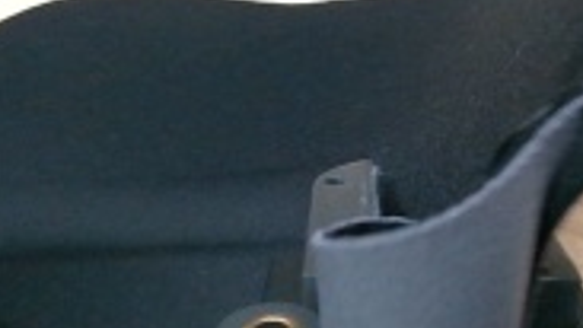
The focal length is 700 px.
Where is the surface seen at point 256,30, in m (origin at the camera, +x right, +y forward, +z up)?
(-0.010, 0.214, 0.040)

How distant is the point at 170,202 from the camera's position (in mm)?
181

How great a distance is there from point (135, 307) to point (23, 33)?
5.44 inches

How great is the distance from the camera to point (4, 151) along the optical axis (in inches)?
8.87

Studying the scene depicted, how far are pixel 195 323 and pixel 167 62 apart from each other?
0.10 metres

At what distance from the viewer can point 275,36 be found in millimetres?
208

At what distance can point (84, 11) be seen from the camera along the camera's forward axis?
25.7 cm

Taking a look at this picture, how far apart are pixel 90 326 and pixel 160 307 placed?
1.9 centimetres

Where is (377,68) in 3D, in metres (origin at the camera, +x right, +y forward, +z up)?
(0.023, 0.184, 0.025)

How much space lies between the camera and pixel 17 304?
0.18 meters

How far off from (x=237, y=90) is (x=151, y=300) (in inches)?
2.58

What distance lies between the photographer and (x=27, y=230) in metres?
0.20

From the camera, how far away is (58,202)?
19.9 centimetres

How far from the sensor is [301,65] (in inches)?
7.71

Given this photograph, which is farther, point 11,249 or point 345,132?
point 11,249

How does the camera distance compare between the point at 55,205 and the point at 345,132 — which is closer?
the point at 345,132

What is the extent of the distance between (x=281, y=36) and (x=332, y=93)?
1.28 inches

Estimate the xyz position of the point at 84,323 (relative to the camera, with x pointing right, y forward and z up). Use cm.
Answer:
(-4.9, 16.9, -3.8)

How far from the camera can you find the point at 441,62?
0.17 m

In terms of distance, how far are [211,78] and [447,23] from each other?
7.0 centimetres
